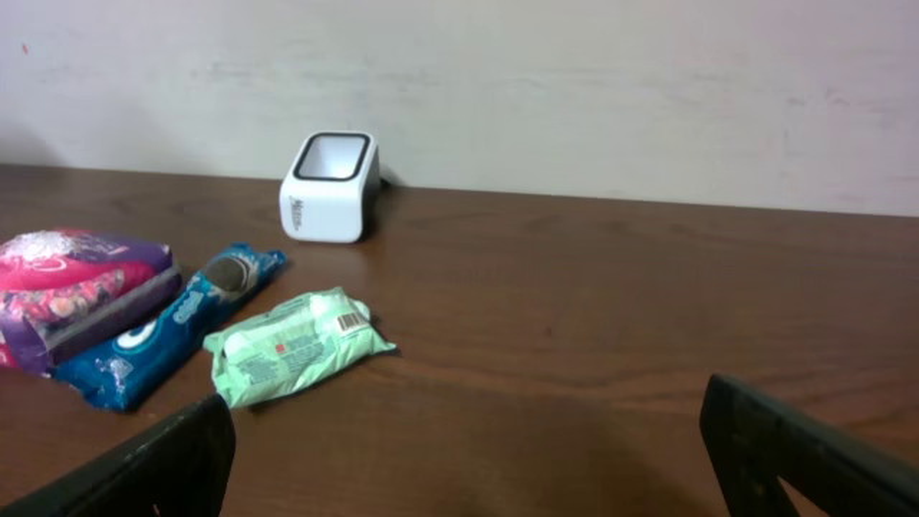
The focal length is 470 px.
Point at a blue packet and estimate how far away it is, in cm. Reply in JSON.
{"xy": [119, 371], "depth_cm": 30.3}
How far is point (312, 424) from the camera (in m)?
0.30
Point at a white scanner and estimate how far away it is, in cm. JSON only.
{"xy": [330, 187], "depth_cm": 47.1}
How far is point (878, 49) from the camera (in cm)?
46.6
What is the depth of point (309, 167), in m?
0.50
